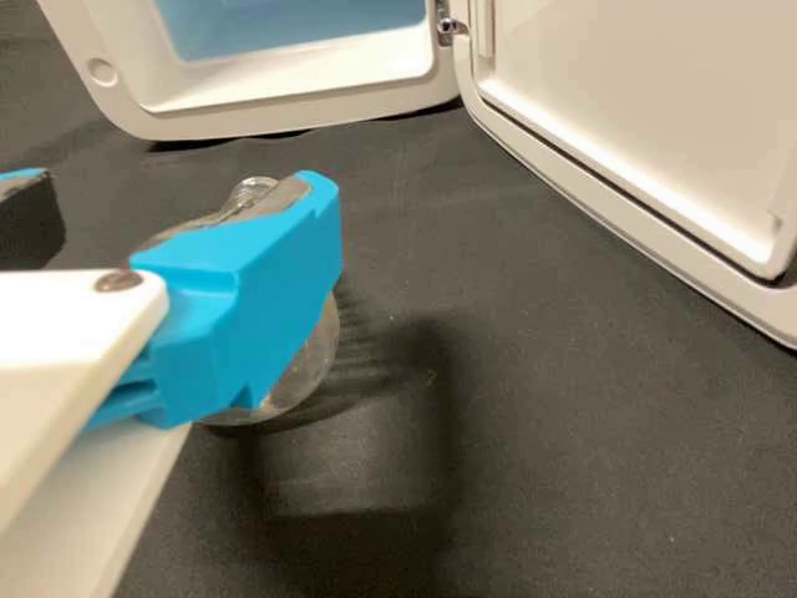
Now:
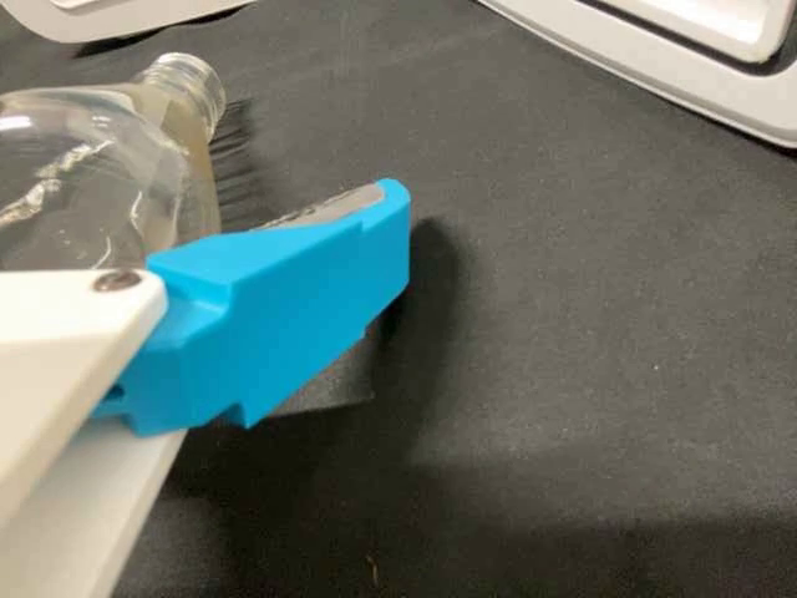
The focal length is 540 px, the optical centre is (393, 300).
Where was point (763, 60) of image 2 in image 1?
[771, 278]
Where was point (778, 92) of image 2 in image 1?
[782, 304]
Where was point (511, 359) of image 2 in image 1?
[541, 512]
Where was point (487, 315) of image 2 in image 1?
[521, 465]
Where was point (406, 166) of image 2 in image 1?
[450, 306]
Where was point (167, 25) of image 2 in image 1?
[240, 136]
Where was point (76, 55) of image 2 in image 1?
[148, 150]
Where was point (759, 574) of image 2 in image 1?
out of view
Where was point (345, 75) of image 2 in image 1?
[398, 210]
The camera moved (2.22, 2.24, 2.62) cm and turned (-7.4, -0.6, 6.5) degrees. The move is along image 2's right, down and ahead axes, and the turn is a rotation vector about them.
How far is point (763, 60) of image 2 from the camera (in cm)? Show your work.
Match in image 1: (771, 278)
Lens distortion: small
With the camera's turn undone = (771, 278) rotated by (7.4, 0.6, -6.5) degrees = (778, 163)
Disparity in y = 163 - 60 = 103 px
Pixels from centre = 163 - 300 = -137 px
Depth = (focal length * move down - pixels from centre * move ahead) / disparity = (540 * 2.24 - (-137) * 2.62) / 103 = (1209.6 - (-358.94)) / 103 = 1568.54 / 103 = 15.2 cm
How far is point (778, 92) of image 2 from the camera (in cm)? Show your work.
Match in image 1: (782, 304)
Lens distortion: small
With the camera's turn undone = (782, 304) rotated by (7.4, 0.6, -6.5) degrees = (790, 188)
Disparity in y = 188 - 92 = 96 px
Pixels from centre = 188 - 300 = -112 px
Depth = (focal length * move down - pixels from centre * move ahead) / disparity = (540 * 2.24 - (-112) * 2.62) / 96 = (1209.6 - (-293.44)) / 96 = 1503.04 / 96 = 15.7 cm
